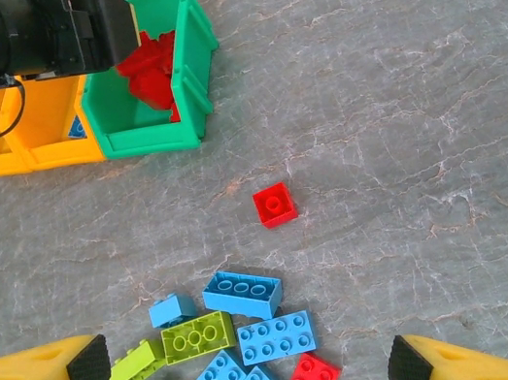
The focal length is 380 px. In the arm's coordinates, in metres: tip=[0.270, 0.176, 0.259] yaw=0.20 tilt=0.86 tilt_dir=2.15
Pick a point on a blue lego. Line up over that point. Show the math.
Blue lego: at (287, 334)
Going straight down, the gripper lands at: (367, 344)
Offset right in the image ≈ -0.062 m
Offset up in the image ≈ 0.007 m
Image right, in the arm's axes = (cos(yaw), sin(yaw)) = (cos(0.20), sin(0.20)) = (0.980, 0.199)
Image up, in the arm's axes = (-sin(yaw), cos(yaw)) = (-0.199, 0.980)
Move = offset right * image right + offset up * image up = -0.062 * (0.980, 0.199) + 0.007 * (-0.199, 0.980) = (-0.062, -0.005) m
Target = tip + move = (0.270, 0.176) + (-0.062, -0.005) = (0.208, 0.171) m
Length of the move = sqrt((-0.062)^2 + (-0.005)^2) = 0.062 m
Lined up before the move (within 0.02 m)? 0.062 >= 0.02, so no
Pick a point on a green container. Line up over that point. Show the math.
Green container: at (122, 115)
Going straight down, the gripper lands at: (367, 344)
Offset right in the image ≈ -0.252 m
Offset up in the image ≈ 0.255 m
Image right, in the arm's axes = (cos(yaw), sin(yaw)) = (cos(0.20), sin(0.20)) = (0.980, 0.199)
Image up, in the arm's axes = (-sin(yaw), cos(yaw)) = (-0.199, 0.980)
Move = offset right * image right + offset up * image up = -0.252 * (0.980, 0.199) + 0.255 * (-0.199, 0.980) = (-0.298, 0.200) m
Target = tip + move = (0.270, 0.176) + (-0.298, 0.200) = (-0.028, 0.376) m
Length of the move = sqrt((-0.298)^2 + 0.200^2) = 0.359 m
Lined up before the move (within 0.02 m)? 0.359 >= 0.02, so no
